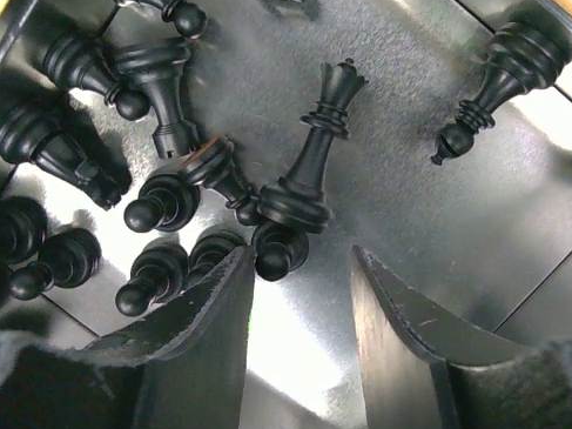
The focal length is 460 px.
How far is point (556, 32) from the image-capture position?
0.117m

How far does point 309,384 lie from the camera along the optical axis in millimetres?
184

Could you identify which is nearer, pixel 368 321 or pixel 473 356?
pixel 473 356

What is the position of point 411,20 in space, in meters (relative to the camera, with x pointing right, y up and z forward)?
(0.042, 0.065, 0.151)

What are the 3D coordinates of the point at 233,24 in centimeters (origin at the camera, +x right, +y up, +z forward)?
(-1.8, 6.6, 15.7)

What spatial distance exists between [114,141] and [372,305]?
0.380ft

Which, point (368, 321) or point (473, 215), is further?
point (473, 215)

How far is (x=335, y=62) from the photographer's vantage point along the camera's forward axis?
0.157 meters

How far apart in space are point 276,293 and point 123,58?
98 mm

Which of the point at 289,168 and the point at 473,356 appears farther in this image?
the point at 289,168

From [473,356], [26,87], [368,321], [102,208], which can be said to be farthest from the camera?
[102,208]

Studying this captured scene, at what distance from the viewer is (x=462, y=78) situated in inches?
6.03

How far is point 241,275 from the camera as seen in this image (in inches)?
4.77

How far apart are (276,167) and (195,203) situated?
0.105ft

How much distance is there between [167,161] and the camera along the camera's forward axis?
0.169m

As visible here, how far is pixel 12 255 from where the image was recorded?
16.6cm

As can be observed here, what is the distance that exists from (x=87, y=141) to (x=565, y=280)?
0.176 meters

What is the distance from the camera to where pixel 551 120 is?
15.2 cm

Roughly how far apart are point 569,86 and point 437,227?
0.206 feet

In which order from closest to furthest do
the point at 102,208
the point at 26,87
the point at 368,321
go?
1. the point at 368,321
2. the point at 26,87
3. the point at 102,208

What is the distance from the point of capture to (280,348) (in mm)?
183

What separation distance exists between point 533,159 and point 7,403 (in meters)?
0.166

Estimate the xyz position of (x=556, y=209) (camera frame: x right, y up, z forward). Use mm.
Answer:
(96, 2, 159)
